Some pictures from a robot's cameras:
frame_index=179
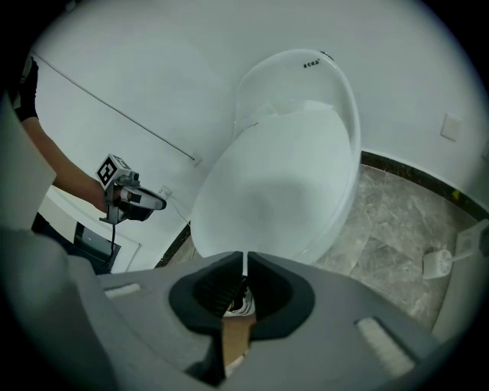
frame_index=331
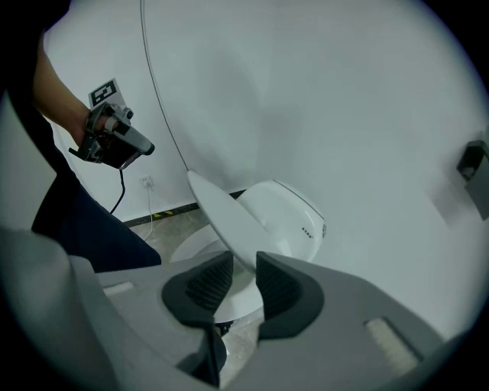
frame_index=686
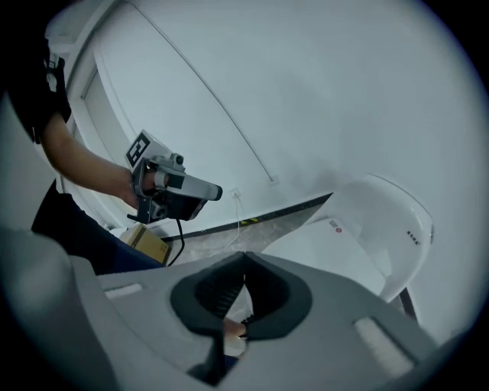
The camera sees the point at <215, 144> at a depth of 78 cm.
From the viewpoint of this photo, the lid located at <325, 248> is 34 cm away.
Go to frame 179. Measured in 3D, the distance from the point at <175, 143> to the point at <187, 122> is 18 cm.
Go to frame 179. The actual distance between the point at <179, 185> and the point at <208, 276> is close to 92 cm.
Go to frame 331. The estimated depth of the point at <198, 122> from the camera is 64 cm.
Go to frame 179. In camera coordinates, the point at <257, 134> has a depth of 31 cm.
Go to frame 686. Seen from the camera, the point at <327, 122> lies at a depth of 63 cm.
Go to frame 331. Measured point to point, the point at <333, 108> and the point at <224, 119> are 65 cm apart.
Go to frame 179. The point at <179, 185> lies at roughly 83 cm from the camera.
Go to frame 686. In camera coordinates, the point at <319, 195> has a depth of 98 cm.
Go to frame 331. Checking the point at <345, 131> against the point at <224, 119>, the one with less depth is the point at <345, 131>.
